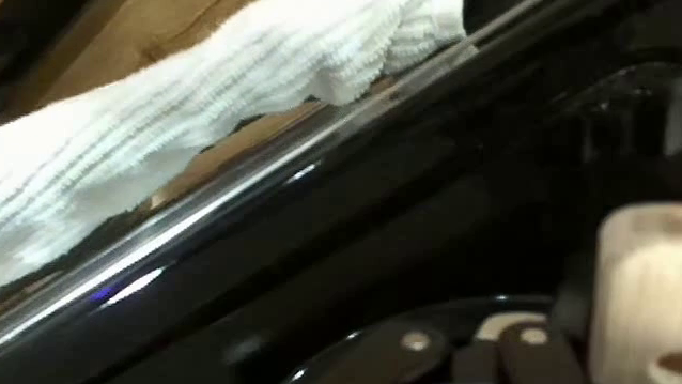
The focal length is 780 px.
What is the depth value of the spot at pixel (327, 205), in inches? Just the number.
10.3
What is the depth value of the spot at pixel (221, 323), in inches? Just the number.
11.4
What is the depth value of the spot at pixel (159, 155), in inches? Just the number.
13.9
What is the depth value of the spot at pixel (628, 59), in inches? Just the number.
8.9
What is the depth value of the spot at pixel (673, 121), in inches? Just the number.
9.1
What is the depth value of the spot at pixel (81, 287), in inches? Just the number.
12.5
